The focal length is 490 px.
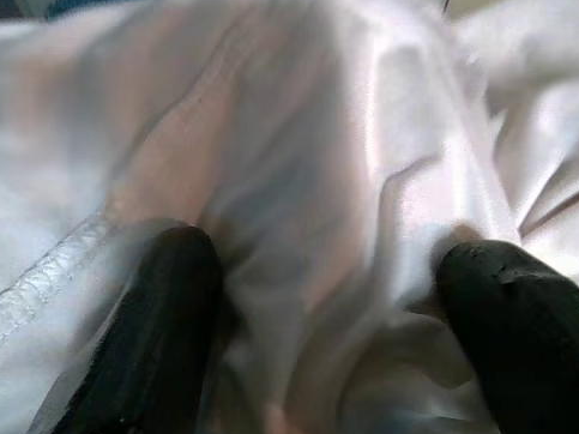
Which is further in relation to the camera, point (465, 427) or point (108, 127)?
point (108, 127)

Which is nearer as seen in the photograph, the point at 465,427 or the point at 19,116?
the point at 465,427

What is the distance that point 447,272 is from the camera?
91mm

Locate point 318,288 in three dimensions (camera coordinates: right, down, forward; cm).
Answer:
(0.5, 1.2, 8.4)

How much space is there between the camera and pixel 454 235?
3.79 inches

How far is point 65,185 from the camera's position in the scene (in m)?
0.106

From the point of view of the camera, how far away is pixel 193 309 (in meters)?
0.081

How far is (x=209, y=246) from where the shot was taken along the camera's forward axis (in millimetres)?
94

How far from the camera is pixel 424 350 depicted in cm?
8.5

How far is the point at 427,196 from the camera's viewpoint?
9.4cm

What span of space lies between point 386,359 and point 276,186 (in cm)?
3.8

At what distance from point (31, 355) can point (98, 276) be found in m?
0.018

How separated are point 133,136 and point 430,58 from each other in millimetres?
68

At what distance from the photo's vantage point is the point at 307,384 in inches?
3.21

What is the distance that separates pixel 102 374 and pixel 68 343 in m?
0.035

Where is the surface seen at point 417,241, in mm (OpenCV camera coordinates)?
(24, 5, 91)

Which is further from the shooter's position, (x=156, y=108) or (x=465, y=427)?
(x=156, y=108)

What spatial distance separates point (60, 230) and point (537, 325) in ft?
0.298

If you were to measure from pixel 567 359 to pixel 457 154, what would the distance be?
0.049 m

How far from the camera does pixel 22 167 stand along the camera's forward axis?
0.107 metres

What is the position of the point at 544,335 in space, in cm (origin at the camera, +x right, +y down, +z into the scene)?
(3.6, 1.7, 6.7)
